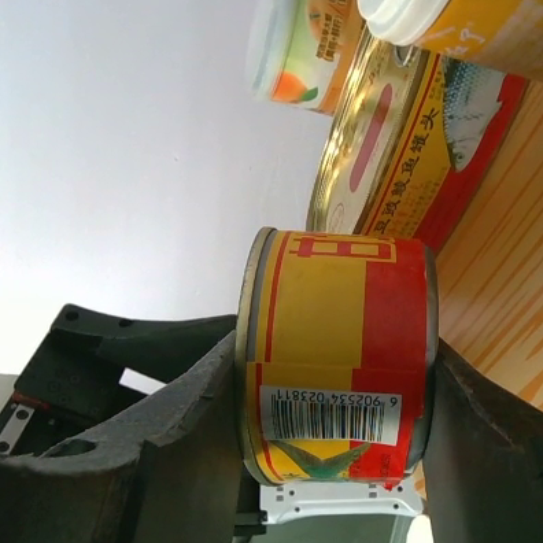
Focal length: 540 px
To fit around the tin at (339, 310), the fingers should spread 1.7 inches.
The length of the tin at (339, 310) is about 2.3 inches.
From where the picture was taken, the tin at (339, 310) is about 4.6 inches away.
